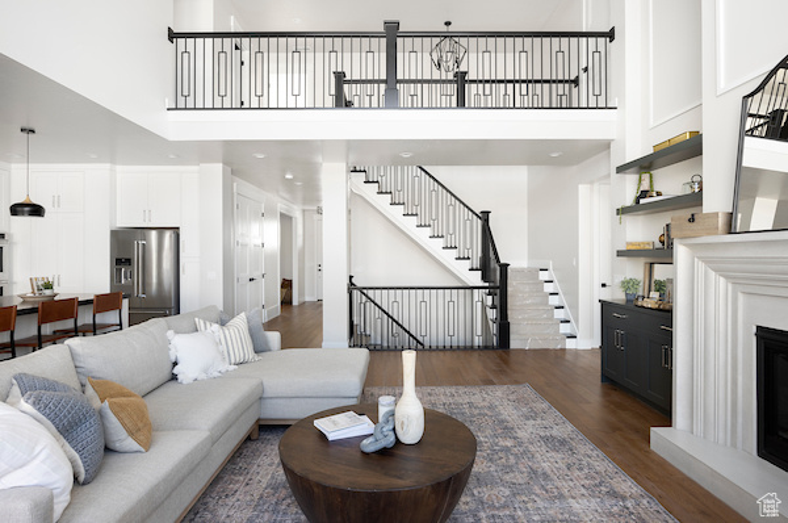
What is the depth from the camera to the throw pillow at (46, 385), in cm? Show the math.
Edges: (7, 402), (72, 386)
Actual size across the view ≈ 27.8 cm
Size in pixels = √((72 - 7)² + (402 - 386)²) = 67 px
Focal length ≈ 420 px
Depth = focal length × actual size / size in pixels = 420 × 27.8 / 67 = 174.3 cm
